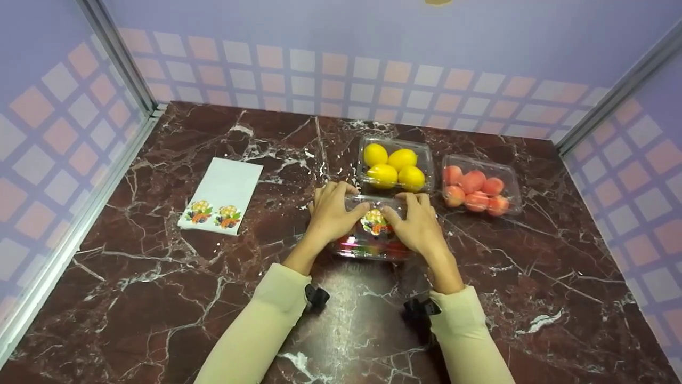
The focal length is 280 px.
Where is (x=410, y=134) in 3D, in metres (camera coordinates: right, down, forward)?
(0.191, -0.178, 0.794)

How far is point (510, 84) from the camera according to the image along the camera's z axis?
2.296 feet

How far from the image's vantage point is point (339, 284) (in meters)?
0.53

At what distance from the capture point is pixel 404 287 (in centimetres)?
54.0

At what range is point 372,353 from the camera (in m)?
0.47

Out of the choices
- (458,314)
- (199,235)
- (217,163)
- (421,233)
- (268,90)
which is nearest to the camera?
(458,314)

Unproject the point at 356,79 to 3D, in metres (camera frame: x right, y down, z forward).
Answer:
(0.034, -0.299, 0.708)

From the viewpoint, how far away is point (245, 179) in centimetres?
64.2

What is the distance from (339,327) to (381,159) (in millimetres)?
373

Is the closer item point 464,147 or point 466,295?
point 466,295

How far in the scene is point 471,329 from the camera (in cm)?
40.4

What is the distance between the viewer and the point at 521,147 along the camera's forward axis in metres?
0.81

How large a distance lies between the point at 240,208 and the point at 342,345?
0.34 metres

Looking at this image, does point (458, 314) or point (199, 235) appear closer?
point (458, 314)

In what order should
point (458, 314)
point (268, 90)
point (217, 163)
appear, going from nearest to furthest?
point (458, 314), point (217, 163), point (268, 90)

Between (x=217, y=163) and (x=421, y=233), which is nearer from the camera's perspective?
(x=421, y=233)

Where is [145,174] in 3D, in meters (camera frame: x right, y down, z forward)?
(-0.445, -0.051, 0.626)

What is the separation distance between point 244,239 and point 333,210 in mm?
209

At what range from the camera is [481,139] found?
2.657ft

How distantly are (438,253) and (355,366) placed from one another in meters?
0.23

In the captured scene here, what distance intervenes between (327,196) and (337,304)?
19.8 cm

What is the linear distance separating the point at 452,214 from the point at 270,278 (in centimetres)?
43.9

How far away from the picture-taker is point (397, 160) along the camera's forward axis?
664 mm
